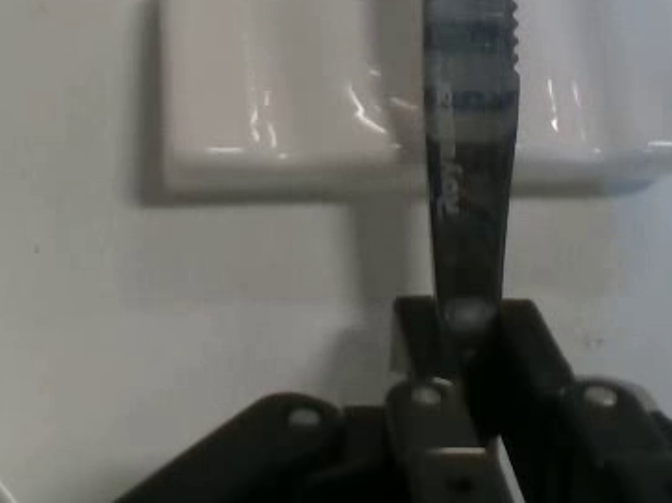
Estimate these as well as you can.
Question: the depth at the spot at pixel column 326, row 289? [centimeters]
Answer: around 22.0 cm

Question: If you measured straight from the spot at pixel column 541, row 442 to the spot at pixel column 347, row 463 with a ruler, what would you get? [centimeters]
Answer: around 2.8 cm

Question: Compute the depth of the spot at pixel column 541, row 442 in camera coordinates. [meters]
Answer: around 0.150 m

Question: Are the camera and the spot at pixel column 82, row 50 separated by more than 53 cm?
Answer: no

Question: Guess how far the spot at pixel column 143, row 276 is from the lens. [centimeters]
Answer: around 21.4 cm

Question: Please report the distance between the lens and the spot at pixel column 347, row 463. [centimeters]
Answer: around 13.7 cm

